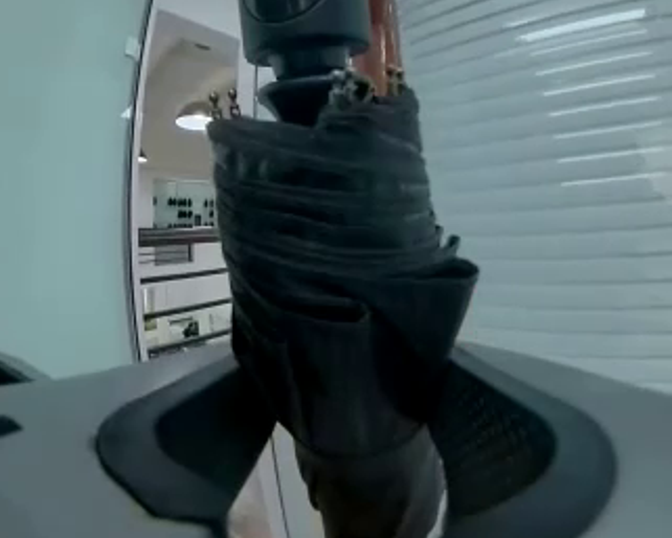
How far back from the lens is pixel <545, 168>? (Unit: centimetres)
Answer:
23.8
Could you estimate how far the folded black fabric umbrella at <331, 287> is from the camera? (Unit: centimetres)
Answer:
7.5
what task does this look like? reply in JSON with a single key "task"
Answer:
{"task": "grasping or handling a folded umbrella"}
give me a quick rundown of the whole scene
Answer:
A folded black umbrella fills the middle of the view, between two dark gripper fingers. Pale horizontal slats cover the right side, and a pale greenish panel is on the left. Through the gap between them there's a bright room with a hanging lamp and dark railings.
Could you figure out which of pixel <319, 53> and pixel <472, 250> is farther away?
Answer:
pixel <472, 250>
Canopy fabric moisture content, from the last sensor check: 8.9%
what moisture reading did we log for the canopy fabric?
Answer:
8.9%
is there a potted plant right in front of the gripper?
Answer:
No, there's no potted plant in front of the gripper.
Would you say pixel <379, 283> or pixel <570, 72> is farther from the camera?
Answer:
pixel <570, 72>
